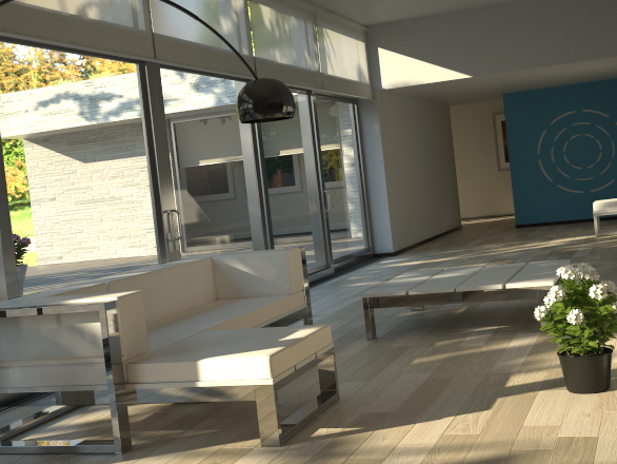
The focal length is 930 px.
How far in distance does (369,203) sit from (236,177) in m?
4.42

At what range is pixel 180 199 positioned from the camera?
725 centimetres

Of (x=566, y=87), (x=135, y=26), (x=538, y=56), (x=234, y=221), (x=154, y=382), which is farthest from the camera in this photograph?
(x=566, y=87)

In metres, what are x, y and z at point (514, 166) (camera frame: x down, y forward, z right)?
(-1.07, 15.11, 3.34)

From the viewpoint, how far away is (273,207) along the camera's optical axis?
921cm

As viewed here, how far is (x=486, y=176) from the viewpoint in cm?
1909

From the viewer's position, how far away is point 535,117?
14.9 metres

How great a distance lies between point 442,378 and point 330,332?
2.23 feet

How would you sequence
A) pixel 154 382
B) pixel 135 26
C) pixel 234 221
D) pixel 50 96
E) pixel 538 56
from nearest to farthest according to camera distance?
1. pixel 154 382
2. pixel 50 96
3. pixel 135 26
4. pixel 234 221
5. pixel 538 56

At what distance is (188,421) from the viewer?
174 inches

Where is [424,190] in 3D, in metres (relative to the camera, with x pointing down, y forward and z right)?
(-0.64, 14.36, 1.79)

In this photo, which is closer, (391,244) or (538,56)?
(538,56)

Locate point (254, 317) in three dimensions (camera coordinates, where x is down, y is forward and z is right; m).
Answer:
(0.49, 5.34, -0.31)

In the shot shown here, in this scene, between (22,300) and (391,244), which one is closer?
(22,300)

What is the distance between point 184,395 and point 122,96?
321cm

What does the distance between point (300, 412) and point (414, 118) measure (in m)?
10.4

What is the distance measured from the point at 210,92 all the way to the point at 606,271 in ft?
12.6

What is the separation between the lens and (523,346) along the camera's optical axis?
17.4ft

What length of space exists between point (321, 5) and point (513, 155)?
5736mm

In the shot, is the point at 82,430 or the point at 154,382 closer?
the point at 154,382

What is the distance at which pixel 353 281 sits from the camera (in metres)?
9.84

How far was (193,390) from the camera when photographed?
3.92m

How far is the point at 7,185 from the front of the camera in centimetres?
534
